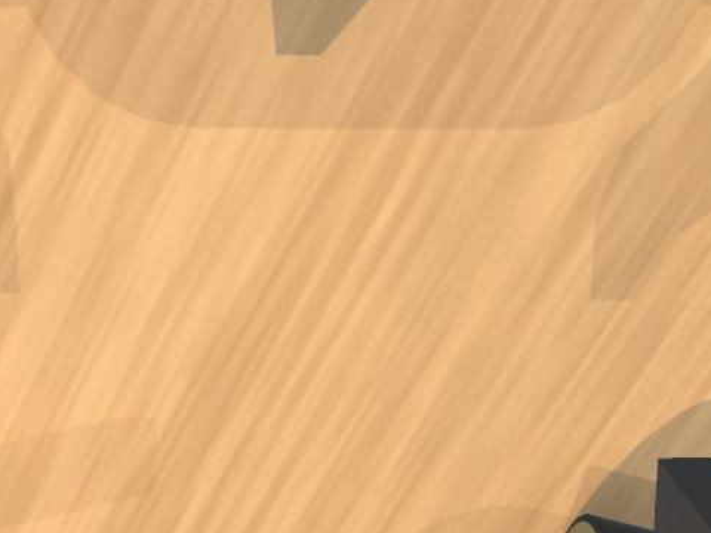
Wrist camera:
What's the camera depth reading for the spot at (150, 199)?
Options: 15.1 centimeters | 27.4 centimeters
15.1 centimeters
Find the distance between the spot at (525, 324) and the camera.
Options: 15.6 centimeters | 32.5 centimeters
15.6 centimeters
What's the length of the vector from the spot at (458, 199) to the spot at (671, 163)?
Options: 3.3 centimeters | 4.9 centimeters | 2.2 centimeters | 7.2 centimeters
3.3 centimeters
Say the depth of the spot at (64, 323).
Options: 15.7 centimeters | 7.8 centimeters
15.7 centimeters
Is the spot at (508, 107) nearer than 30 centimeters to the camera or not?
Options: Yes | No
Yes
